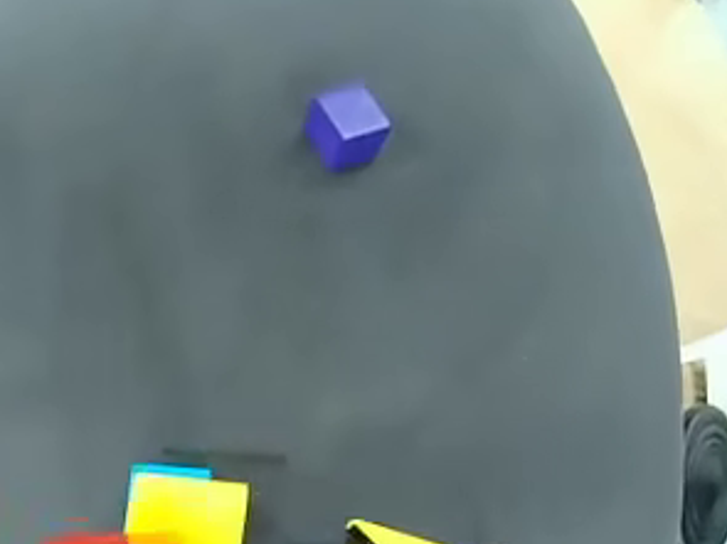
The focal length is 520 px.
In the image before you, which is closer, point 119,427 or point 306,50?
point 119,427

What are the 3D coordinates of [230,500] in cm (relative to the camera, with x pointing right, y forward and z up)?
(-3.1, 11.8, -5.7)

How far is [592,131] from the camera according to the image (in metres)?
0.37

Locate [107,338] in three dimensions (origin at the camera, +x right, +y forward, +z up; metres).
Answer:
(-0.111, 0.207, -0.028)

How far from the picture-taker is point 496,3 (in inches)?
15.67

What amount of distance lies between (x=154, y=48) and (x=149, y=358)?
189mm

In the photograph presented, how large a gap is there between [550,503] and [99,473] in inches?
8.98

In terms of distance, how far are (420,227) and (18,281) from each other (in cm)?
20.5

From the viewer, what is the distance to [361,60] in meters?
0.32

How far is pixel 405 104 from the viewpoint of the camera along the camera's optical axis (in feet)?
1.02

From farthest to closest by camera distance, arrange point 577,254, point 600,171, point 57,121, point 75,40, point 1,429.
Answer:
point 600,171 > point 577,254 > point 75,40 > point 57,121 > point 1,429

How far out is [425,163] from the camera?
0.977 feet

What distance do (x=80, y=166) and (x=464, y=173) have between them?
0.701 feet

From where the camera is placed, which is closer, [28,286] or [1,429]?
[1,429]

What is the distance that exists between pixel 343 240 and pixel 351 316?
39 millimetres

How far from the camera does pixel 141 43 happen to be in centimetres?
27.5

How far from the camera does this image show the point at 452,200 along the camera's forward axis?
0.29 meters

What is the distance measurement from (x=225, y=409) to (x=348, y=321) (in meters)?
0.07

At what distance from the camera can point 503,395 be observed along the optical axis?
0.856 feet

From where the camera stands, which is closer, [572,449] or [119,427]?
[119,427]

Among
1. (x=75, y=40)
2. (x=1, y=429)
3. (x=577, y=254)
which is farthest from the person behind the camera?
(x=577, y=254)

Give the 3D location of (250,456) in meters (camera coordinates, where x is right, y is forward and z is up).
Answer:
(-0.046, 0.209, -0.079)

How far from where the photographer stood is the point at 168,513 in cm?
11.1
